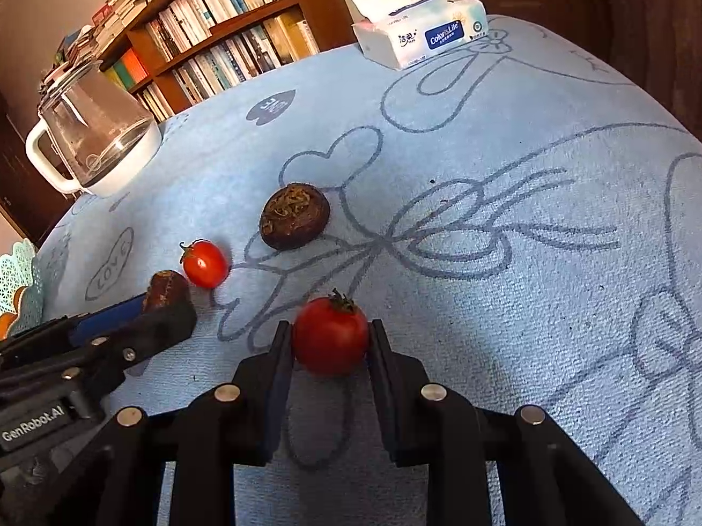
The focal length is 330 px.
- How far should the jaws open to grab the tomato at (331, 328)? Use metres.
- The tomato at (331, 328): about 0.028 m.
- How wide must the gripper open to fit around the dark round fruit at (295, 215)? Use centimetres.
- It measures about 4.0 cm.
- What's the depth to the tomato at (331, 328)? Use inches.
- It's roughly 4.3 in from the lens.
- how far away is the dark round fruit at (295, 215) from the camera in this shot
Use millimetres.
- 171 mm from the camera.
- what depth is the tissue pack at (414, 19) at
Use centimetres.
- Close to 25.9 cm.
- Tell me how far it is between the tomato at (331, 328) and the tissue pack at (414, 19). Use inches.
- My estimate is 11.9 in.
